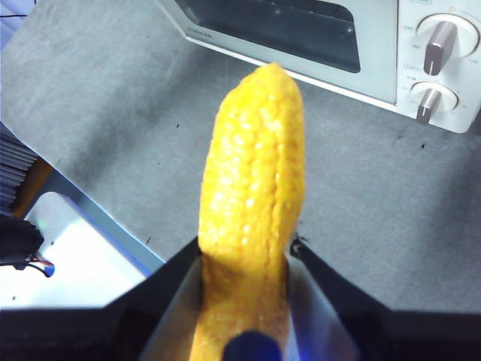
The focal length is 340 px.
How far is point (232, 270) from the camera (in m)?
0.11
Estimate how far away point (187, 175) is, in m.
0.44
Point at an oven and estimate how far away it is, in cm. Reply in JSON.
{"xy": [301, 37], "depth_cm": 31.6}
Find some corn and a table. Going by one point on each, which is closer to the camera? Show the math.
Corn: at (252, 173), depth: about 10.6 cm
Table: at (113, 98), depth: about 53.9 cm
Depths: 10.6 < 53.9
Answer: corn
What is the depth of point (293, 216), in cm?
11.1
